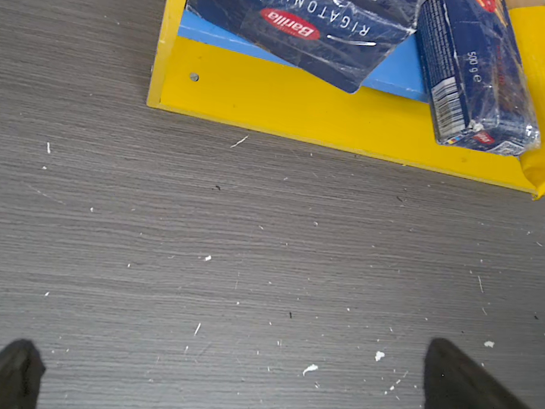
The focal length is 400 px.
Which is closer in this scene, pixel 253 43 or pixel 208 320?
pixel 253 43

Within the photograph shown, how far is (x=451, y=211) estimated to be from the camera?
0.503 metres

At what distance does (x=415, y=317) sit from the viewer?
17.91 inches

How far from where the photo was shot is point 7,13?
0.346 m

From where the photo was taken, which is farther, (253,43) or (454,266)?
(454,266)

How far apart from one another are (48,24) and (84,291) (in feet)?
0.815

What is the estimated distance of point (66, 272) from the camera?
0.336 metres

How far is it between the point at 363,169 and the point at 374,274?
0.107 meters

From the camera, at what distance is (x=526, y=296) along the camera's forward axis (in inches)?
20.46

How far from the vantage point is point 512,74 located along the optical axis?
30.7cm

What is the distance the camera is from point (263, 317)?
15.45 inches

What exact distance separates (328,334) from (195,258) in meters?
0.145

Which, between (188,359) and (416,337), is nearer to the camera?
(188,359)

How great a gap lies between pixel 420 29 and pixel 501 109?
8.7 centimetres

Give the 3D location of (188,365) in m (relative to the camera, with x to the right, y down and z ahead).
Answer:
(-0.075, 0.127, 0.362)

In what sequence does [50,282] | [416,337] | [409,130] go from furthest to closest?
[409,130], [416,337], [50,282]

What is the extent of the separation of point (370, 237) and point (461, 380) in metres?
0.370

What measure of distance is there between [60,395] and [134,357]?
0.196 feet

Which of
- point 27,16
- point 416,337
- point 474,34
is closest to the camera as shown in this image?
point 474,34

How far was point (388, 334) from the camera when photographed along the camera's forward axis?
439mm

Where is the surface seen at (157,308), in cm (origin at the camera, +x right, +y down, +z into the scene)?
(-10.3, 8.3, 35.9)

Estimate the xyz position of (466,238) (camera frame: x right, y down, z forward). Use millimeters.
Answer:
(221, 31, 504)

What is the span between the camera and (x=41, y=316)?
0.325 meters
